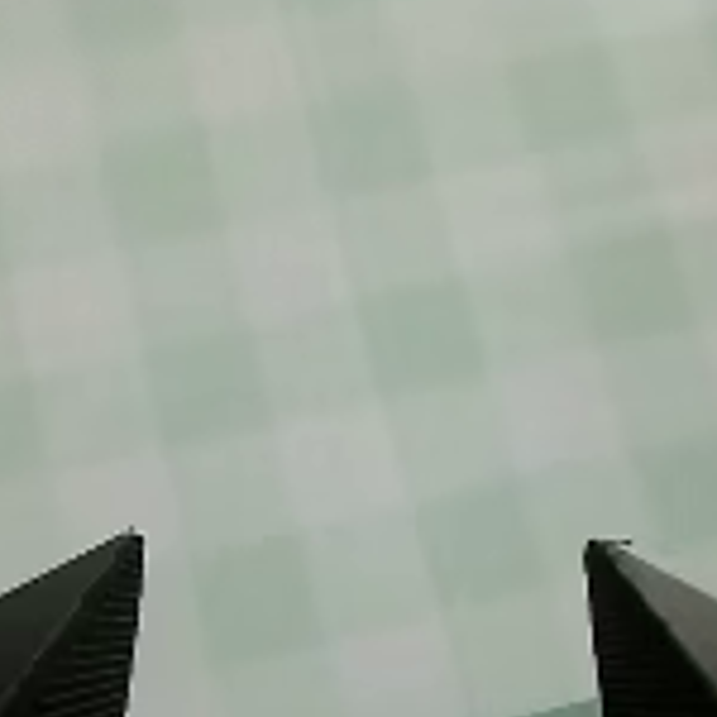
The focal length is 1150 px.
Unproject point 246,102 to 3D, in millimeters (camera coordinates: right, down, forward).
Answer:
(-41, -94, 428)

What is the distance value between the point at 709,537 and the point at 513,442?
0.242ft

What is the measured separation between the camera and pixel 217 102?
1.404 ft

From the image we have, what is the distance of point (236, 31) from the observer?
43.6 cm

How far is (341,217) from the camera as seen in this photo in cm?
41.7

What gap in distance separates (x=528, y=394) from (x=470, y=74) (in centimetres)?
12.4

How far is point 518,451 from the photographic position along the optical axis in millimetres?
394

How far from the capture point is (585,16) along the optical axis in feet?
1.44

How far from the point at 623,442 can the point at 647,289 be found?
2.24 inches

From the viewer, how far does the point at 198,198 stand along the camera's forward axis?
418 millimetres

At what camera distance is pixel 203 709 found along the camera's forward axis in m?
0.37

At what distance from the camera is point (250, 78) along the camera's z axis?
431 millimetres

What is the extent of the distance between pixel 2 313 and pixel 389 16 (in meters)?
0.18

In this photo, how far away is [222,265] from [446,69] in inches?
4.44

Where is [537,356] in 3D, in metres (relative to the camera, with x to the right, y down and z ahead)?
(0.063, -0.001, 0.403)

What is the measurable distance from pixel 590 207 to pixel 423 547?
13.8 cm

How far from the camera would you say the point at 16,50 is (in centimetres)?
43.3

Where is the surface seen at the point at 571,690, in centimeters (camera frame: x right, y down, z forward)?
(7.0, 10.9, 37.3)
